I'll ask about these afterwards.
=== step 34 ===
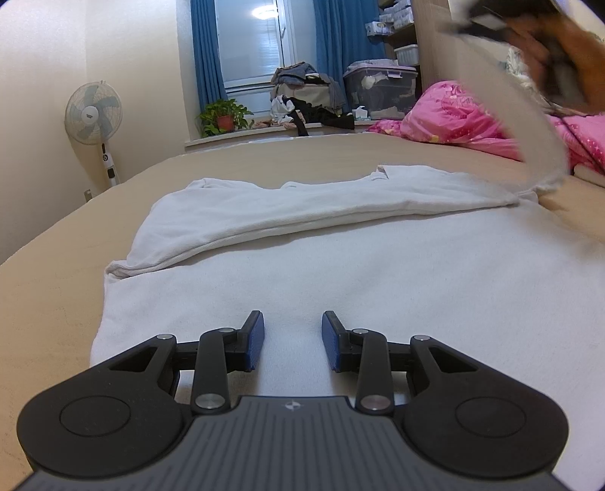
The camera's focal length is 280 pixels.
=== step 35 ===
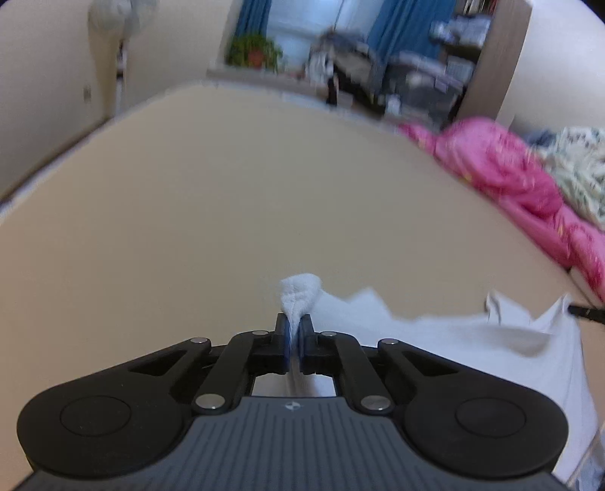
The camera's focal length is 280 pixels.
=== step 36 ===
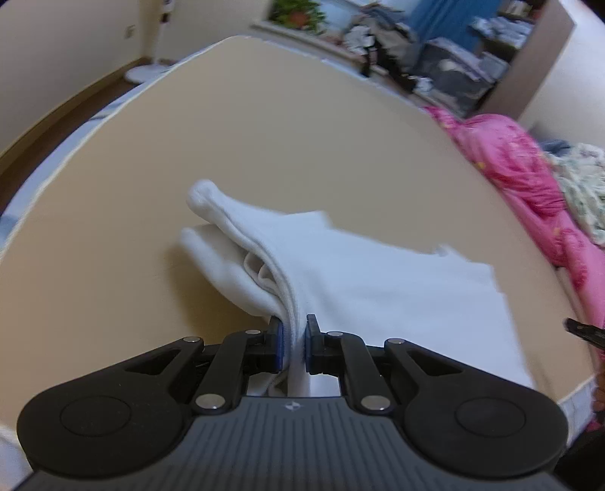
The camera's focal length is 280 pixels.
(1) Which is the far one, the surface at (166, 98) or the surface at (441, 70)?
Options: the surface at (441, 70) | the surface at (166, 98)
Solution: the surface at (441, 70)
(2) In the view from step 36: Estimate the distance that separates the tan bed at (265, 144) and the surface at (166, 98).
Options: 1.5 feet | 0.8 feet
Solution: 0.8 feet
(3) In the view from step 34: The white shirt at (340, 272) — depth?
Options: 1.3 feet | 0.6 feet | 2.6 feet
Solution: 0.6 feet
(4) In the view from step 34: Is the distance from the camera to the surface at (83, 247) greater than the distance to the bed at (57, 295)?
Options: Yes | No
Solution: Yes
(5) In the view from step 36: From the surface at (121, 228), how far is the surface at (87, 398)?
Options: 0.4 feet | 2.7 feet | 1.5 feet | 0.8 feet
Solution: 0.8 feet
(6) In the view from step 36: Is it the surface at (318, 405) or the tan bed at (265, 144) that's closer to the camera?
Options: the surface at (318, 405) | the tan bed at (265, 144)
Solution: the surface at (318, 405)
